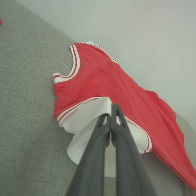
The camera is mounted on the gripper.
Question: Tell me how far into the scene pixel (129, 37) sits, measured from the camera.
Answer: around 50.3 centimeters

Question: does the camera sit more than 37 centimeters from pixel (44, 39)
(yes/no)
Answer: no

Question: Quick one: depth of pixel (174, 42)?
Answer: around 50.7 centimeters

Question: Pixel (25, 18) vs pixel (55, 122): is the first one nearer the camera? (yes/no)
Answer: no

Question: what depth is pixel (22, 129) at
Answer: around 15.4 centimeters

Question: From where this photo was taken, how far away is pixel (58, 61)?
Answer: around 25.3 centimeters

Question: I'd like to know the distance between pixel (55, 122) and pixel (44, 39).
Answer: around 18.3 centimeters

